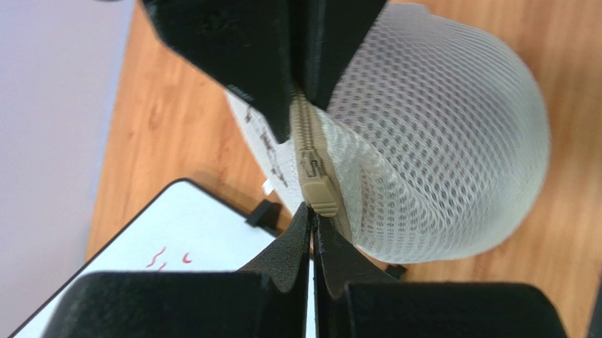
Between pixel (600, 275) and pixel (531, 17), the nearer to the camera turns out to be pixel (600, 275).
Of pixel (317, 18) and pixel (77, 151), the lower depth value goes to pixel (317, 18).
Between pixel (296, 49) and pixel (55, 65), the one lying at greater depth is pixel (55, 65).
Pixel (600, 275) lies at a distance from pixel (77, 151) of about 0.71 m.
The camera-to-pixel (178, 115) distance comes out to 0.50 m.
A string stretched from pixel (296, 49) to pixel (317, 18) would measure 0.02 m.
